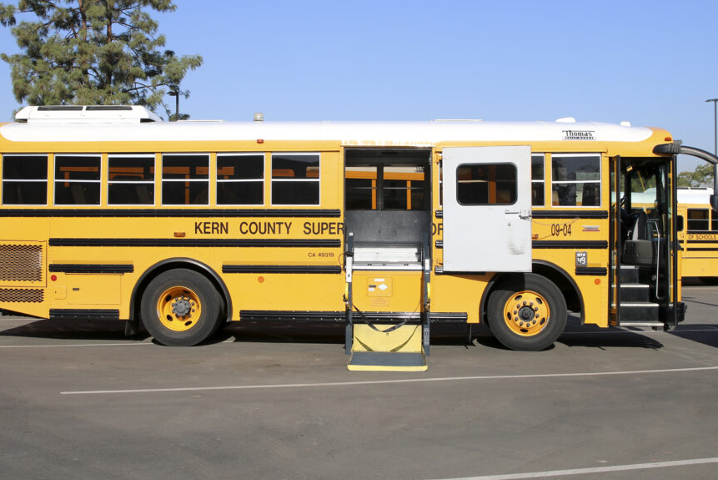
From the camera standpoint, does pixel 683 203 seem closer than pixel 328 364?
No

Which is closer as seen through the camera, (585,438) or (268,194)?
(585,438)

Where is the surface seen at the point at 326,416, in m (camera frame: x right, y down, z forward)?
(-0.28, 1.52, 6.57)

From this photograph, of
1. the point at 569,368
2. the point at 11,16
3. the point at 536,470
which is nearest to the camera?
the point at 536,470

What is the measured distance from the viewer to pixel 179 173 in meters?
10.2

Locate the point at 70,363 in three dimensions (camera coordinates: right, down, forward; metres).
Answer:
(-3.40, 1.45, 8.88)

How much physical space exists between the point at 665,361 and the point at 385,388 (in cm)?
403

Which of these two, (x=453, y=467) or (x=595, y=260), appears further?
(x=595, y=260)

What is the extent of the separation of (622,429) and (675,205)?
469 cm

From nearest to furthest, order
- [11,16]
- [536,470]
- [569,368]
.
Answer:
1. [536,470]
2. [569,368]
3. [11,16]

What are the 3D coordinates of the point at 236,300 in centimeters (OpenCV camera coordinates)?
(-165, 82, 1016)

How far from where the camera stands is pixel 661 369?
9.01 meters

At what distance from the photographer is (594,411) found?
271 inches

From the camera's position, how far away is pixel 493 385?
7908 millimetres

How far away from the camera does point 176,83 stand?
2289cm

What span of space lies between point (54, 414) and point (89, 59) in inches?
674

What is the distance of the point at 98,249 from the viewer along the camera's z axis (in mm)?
10280

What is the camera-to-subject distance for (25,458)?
525 cm

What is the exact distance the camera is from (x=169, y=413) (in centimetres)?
657

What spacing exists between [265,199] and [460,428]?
4.88 meters

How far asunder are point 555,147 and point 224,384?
529cm

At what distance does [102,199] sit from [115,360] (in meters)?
2.35

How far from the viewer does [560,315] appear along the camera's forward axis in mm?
9995
